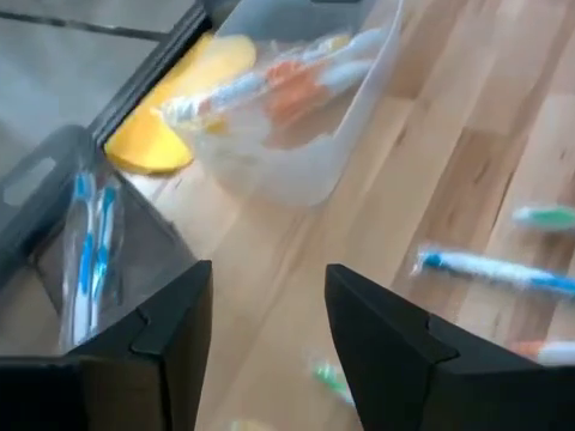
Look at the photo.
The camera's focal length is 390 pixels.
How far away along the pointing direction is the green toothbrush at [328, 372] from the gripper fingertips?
103 millimetres
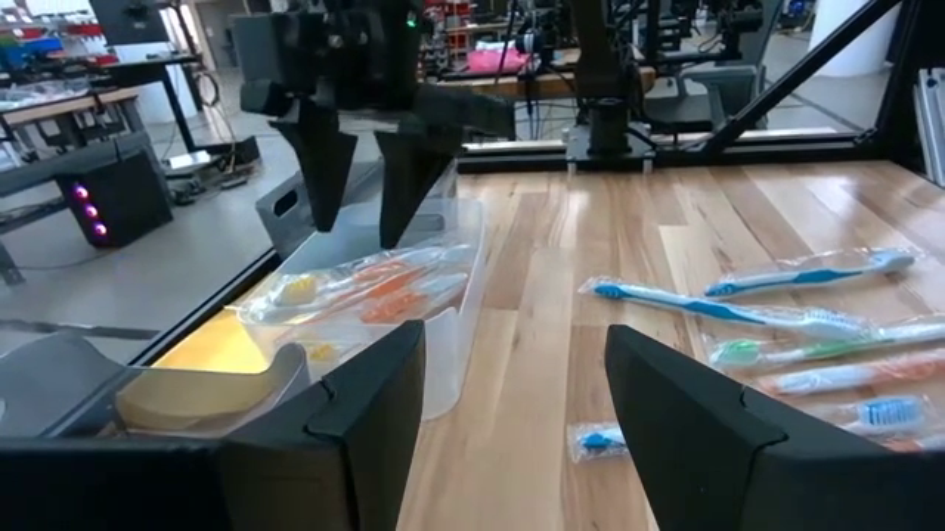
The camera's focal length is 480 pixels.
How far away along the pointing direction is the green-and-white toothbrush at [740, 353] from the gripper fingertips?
185 millimetres
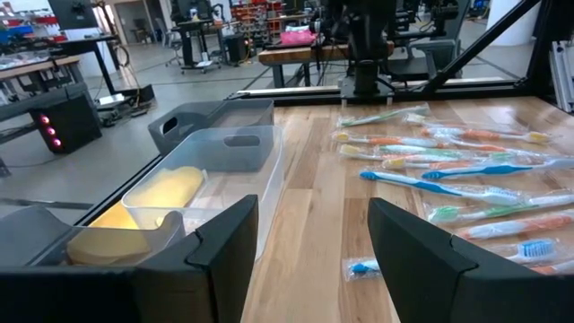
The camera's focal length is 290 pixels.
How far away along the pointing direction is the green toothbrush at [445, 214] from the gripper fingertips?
186 millimetres
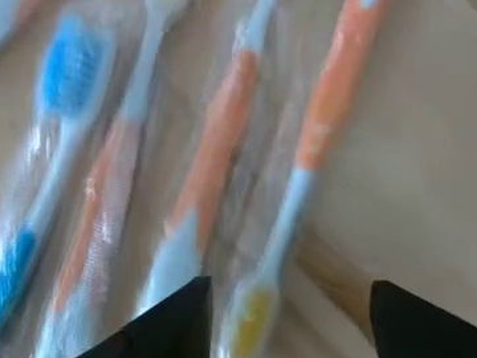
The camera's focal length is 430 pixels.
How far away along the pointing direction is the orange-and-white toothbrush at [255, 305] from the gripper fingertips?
18 millimetres
